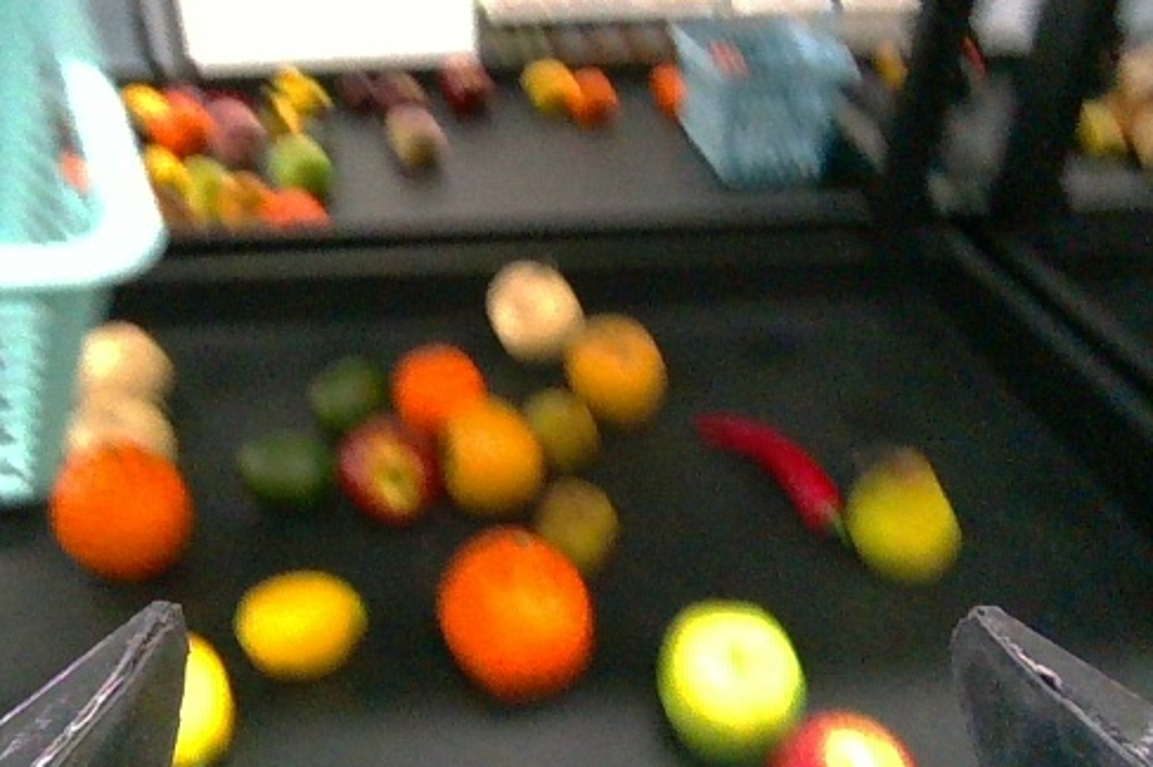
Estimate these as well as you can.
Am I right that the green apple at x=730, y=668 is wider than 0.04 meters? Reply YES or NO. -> YES
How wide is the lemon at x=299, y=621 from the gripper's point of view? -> roughly 0.086 meters
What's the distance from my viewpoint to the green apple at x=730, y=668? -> roughly 0.560 meters
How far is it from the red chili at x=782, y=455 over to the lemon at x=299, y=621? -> roughly 0.430 meters
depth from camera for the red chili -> roughly 0.801 meters
